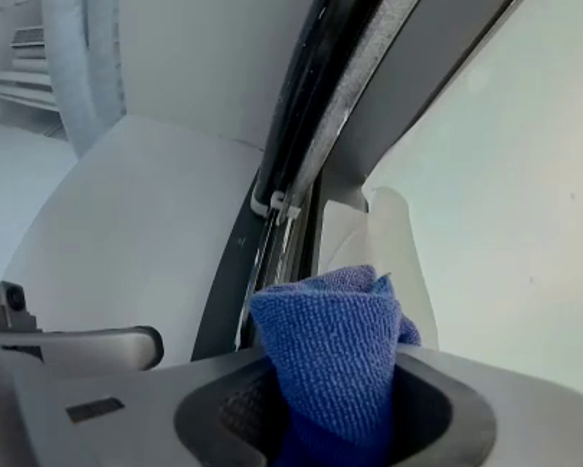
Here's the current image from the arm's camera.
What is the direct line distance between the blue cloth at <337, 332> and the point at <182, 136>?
approximately 35.8 centimeters

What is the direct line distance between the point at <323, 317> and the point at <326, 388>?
approximately 2.5 centimeters

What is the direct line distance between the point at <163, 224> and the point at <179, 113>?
approximately 20.4 centimeters

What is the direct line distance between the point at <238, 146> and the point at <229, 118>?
approximately 4.6 centimeters

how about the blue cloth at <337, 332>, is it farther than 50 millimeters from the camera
yes

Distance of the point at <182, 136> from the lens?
approximately 31.3 centimeters

